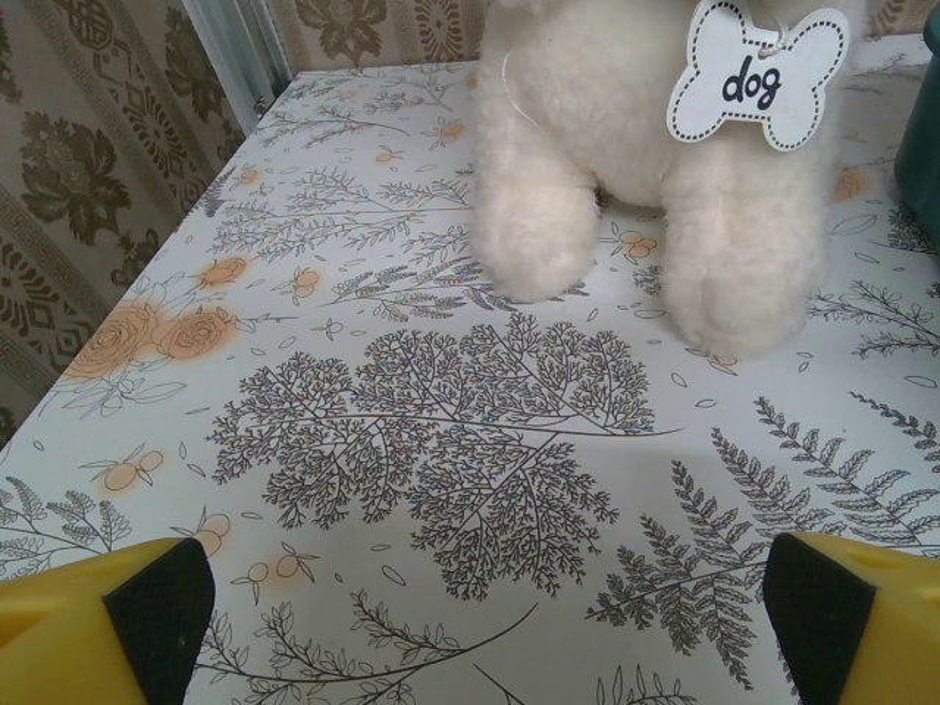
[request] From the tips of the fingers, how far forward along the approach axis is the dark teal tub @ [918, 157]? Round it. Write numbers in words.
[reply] sixteen centimetres
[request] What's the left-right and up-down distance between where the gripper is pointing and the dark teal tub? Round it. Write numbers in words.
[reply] sixteen centimetres right, five centimetres up
